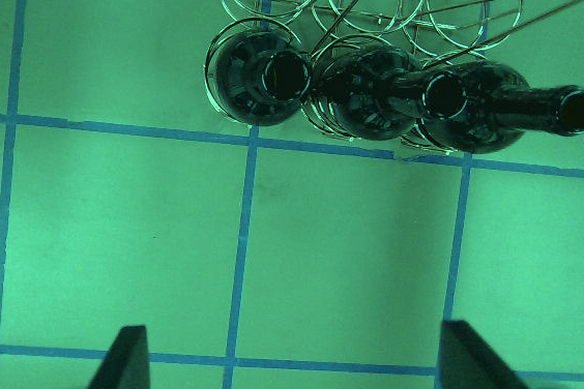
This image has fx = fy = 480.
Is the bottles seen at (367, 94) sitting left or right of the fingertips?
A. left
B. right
B. right
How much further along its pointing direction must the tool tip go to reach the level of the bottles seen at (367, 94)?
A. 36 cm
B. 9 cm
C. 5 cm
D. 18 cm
D. 18 cm
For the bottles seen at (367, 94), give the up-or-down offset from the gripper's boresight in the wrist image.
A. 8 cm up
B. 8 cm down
A. 8 cm up
